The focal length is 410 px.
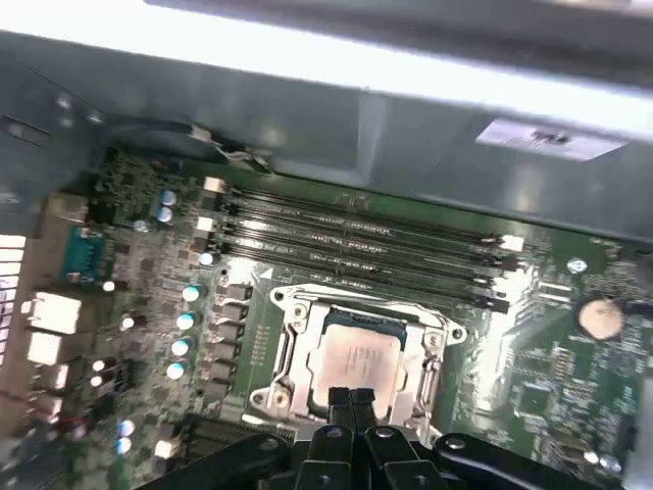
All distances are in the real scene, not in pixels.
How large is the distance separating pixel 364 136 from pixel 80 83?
9.8 cm

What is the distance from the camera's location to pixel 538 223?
204 mm

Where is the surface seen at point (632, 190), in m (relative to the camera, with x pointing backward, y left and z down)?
(-0.124, -0.096, -0.018)

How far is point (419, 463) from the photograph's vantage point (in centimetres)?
9.6

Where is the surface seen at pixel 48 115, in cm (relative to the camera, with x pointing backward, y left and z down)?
(-15.0, 10.3, -5.0)

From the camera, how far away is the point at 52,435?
21.1cm

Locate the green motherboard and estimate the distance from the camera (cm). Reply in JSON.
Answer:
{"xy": [531, 387], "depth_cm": 20.6}

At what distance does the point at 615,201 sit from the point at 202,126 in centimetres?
15.7

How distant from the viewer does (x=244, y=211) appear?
0.702ft

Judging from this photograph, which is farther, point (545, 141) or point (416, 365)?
point (416, 365)

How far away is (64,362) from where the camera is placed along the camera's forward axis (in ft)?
0.678

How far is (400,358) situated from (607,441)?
0.113 m

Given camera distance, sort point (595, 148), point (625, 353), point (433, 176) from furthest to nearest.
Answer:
point (625, 353) → point (433, 176) → point (595, 148)

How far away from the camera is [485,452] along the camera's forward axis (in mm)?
103

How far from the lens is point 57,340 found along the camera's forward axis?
19.4 cm

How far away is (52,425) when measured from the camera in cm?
21.3

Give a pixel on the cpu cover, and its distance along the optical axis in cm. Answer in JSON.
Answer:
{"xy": [292, 352], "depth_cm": 21.0}

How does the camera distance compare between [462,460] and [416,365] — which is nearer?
[462,460]

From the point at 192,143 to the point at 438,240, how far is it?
130mm
